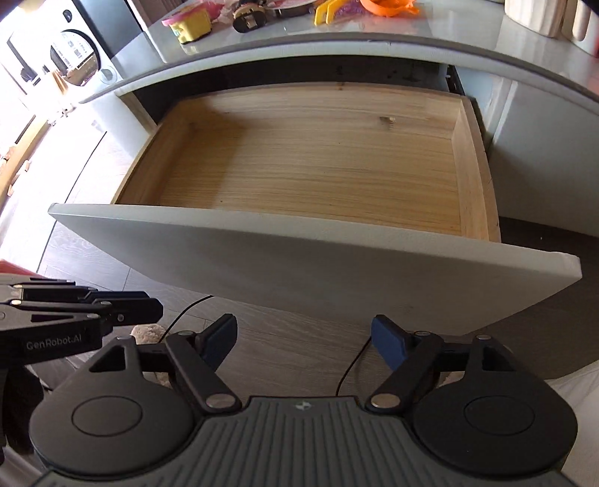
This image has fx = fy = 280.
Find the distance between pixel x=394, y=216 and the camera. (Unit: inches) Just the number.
11.2
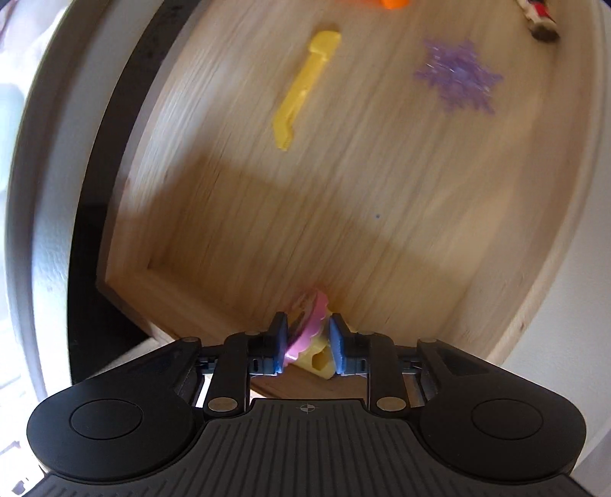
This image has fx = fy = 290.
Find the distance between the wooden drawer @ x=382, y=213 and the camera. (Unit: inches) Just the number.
6.6
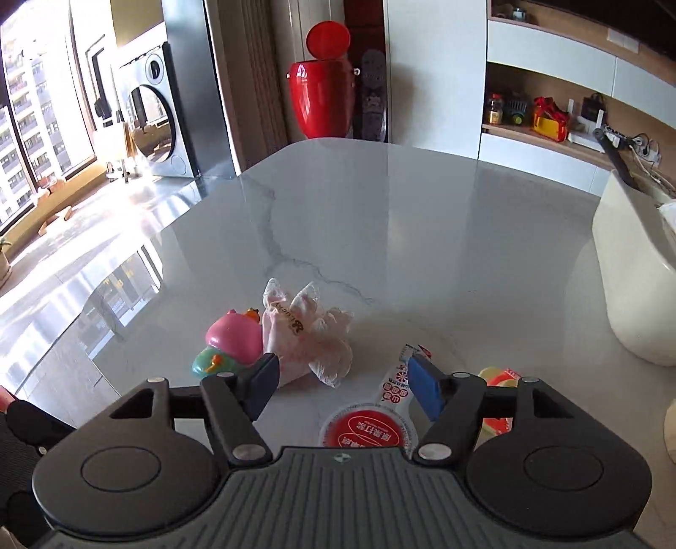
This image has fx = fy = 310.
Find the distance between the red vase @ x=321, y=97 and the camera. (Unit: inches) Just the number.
40.2
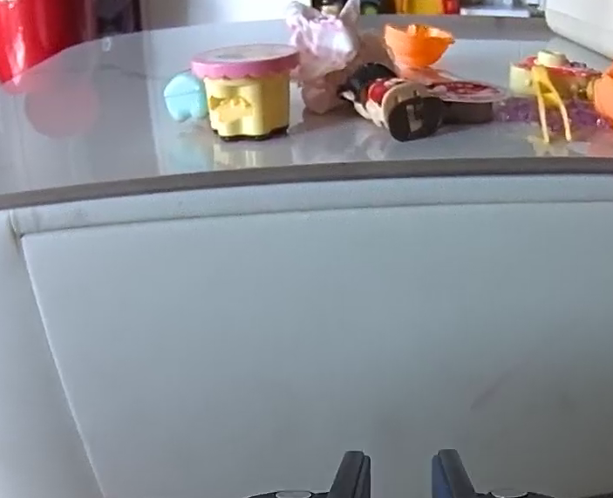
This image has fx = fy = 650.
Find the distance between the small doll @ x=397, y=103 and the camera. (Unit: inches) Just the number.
12.1
